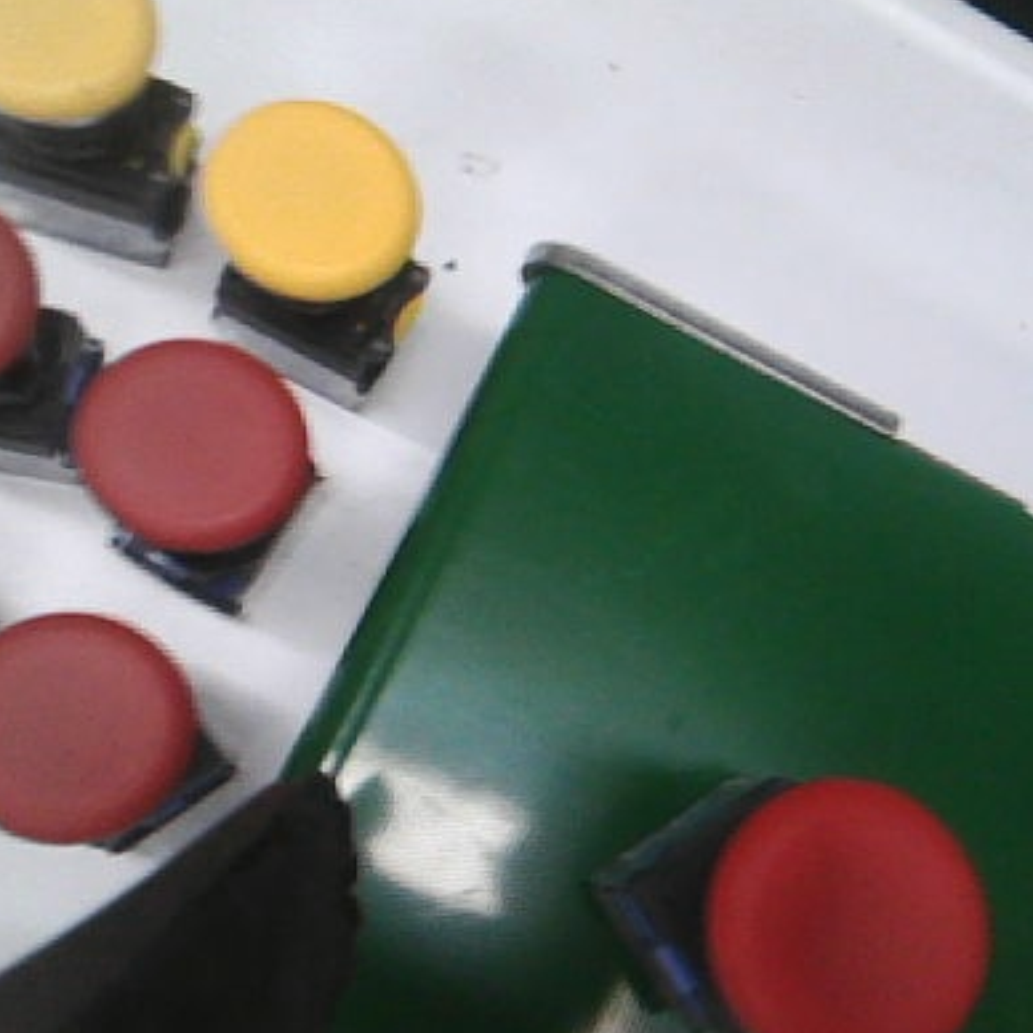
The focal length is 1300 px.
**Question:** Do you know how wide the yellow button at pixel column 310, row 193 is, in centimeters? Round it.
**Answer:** Around 4 cm across.

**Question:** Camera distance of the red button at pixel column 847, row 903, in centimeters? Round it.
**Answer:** The camera is 18 cm from the red button at pixel column 847, row 903.

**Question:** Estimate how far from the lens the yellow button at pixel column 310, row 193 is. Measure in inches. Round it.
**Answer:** 9 in or so.

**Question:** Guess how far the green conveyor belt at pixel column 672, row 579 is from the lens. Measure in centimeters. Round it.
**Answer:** 25 cm from the camera.

